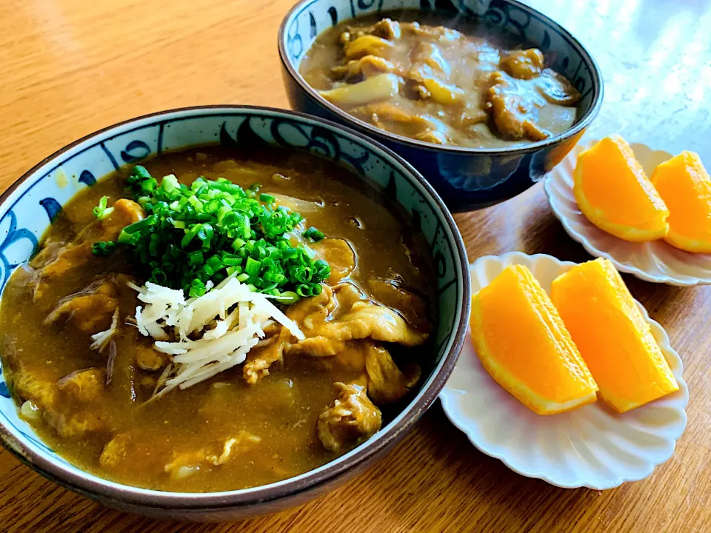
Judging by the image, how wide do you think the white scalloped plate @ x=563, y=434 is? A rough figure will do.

10 cm

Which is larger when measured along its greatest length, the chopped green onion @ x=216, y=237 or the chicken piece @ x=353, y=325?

The chopped green onion

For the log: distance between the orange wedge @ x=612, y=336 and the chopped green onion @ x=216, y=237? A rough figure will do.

18 cm

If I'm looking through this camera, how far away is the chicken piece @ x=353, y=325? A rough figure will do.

32 cm

